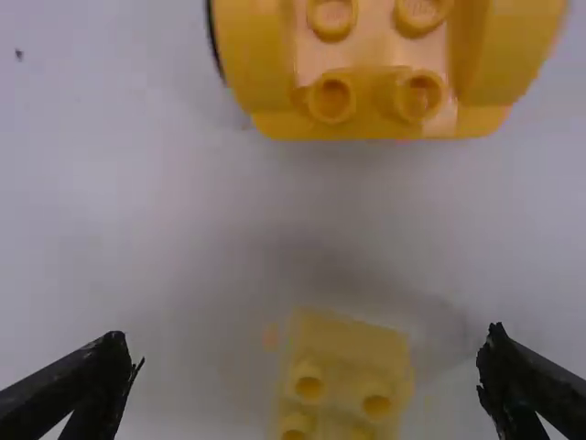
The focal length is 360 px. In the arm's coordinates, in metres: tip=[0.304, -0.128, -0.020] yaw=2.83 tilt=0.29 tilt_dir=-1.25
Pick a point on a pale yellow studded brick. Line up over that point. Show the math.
Pale yellow studded brick: pixel (348, 379)
Going straight down, the gripper lands at: (302, 353)
Error right in the picture ≈ 0.013 m
Error up in the picture ≈ -0.003 m
Picture right, in the arm's axes = (cos(yaw), sin(yaw)) = (cos(2.83), sin(2.83)) = (-0.952, 0.307)
Picture up, in the arm's axes = (-sin(yaw), cos(yaw)) = (-0.307, -0.952)
Move = error right × picture right + error up × picture up = 0.013 × (-0.952, 0.307) + (-0.003) × (-0.307, -0.952) = (-0.011, 0.007) m
New position = tip + move = (0.304, -0.128) + (-0.011, 0.007) = (0.293, -0.121) m
Distance to move = √((-0.011)² + 0.007²) = 0.013 m
Lined up to begin with (within 0.02 m)? 0.013 < 0.02, so yes
